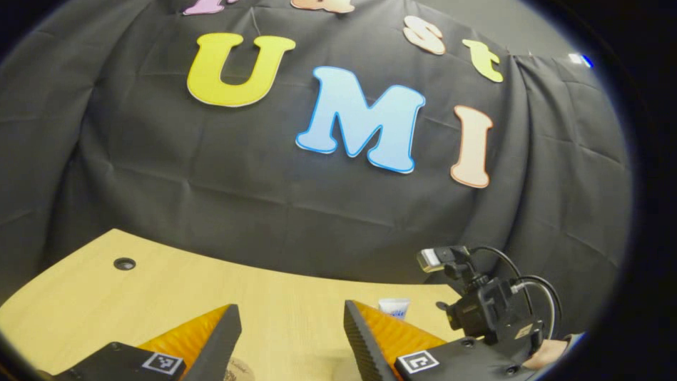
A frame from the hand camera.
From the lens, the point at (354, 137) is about 745 mm away.
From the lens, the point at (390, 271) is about 818 mm away.
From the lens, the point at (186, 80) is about 605 mm away.
